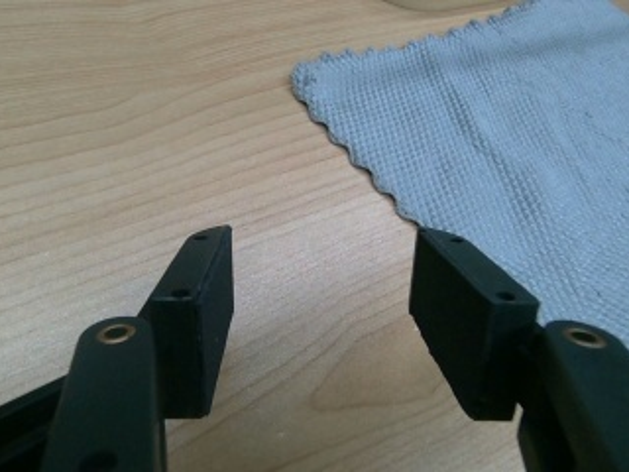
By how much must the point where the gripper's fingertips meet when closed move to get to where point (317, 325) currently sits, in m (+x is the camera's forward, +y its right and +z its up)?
(0.020, 0.000, -0.020)

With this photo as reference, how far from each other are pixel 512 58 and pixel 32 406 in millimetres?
249

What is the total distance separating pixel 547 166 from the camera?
18.6cm

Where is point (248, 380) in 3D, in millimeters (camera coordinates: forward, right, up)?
(117, -18, -40)

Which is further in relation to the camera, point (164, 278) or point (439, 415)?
point (439, 415)

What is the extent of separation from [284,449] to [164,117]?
0.414 feet

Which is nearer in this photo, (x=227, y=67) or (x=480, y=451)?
(x=480, y=451)

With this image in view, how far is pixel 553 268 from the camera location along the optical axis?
156 millimetres

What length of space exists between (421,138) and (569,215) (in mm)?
64

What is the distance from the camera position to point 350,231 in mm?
156

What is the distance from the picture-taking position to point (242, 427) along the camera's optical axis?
112 millimetres

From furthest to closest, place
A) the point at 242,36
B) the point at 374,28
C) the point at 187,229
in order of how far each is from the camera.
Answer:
1. the point at 374,28
2. the point at 242,36
3. the point at 187,229

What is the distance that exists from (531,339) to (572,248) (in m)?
0.110

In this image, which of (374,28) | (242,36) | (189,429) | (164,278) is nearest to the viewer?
(164,278)

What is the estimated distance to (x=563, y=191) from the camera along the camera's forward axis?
0.591 ft

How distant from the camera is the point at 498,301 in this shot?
7.2 centimetres

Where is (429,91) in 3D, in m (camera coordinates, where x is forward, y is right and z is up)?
(0.199, 0.052, 0.066)

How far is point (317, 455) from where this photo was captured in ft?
0.367

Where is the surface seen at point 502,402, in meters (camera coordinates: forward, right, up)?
(0.075, 0.032, -0.028)

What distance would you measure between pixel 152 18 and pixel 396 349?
180 millimetres

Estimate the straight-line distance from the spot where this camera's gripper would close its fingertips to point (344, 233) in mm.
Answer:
43

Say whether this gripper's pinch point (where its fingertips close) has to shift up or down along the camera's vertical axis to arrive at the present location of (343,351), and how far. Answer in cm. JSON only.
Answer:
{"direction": "down", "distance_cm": 2.7}

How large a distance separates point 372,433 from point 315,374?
2.2 centimetres

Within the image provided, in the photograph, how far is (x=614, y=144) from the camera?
0.671ft

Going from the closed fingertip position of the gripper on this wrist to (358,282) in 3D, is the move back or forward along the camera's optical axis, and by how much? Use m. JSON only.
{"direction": "forward", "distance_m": 0.031}

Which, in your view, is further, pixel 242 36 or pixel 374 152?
pixel 242 36

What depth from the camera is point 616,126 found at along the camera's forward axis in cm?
21.2
